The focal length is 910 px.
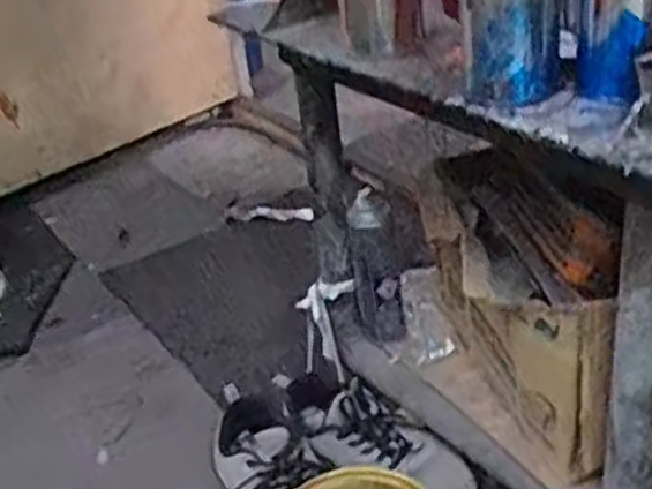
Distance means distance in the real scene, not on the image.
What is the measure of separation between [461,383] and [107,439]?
1.633 ft

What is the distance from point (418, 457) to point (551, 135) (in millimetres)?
524

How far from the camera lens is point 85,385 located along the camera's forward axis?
1343 mm

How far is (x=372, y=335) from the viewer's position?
1.084 metres

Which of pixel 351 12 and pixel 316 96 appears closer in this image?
pixel 351 12

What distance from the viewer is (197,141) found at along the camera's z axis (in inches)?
81.73

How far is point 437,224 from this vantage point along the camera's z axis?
1.037 m

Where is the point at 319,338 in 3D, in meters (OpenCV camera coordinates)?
(-0.008, 0.114, 1.102)

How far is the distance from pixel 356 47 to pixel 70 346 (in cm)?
79.2

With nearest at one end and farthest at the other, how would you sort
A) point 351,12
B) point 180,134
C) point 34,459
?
point 351,12
point 34,459
point 180,134

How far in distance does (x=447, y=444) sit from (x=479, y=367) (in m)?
0.096

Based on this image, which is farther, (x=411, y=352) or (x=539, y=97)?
(x=411, y=352)

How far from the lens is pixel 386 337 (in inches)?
42.83

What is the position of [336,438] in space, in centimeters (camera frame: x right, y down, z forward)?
(1.2, 22.4, 104.5)

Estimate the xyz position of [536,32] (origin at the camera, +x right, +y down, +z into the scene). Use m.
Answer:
(0.150, -0.151, 0.649)

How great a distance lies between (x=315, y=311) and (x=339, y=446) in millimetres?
160

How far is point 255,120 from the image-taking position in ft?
7.016

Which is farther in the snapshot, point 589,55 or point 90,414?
point 90,414

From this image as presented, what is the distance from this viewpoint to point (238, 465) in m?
1.026

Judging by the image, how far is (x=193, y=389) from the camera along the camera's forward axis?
127.4 centimetres

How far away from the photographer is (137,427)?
1236mm

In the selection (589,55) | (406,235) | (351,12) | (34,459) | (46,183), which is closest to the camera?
(589,55)

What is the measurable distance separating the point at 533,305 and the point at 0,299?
108.6cm
